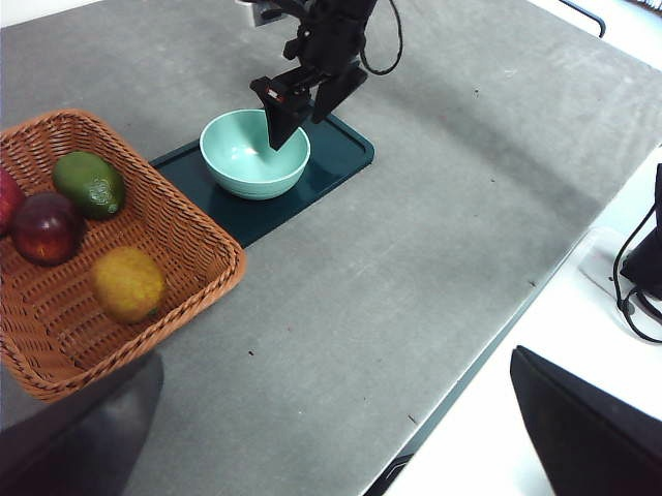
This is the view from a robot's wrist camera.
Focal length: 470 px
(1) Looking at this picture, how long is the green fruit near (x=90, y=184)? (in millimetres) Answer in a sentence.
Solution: A ruler laid along the green fruit near (x=90, y=184) would read about 75 millimetres.
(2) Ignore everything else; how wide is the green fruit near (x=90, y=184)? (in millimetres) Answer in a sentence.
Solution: In reality, the green fruit near (x=90, y=184) is 50 millimetres wide.
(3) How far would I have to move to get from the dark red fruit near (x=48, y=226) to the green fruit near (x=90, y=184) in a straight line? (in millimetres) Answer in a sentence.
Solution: The segment joining the dark red fruit near (x=48, y=226) and the green fruit near (x=90, y=184) has a length of 59 millimetres.
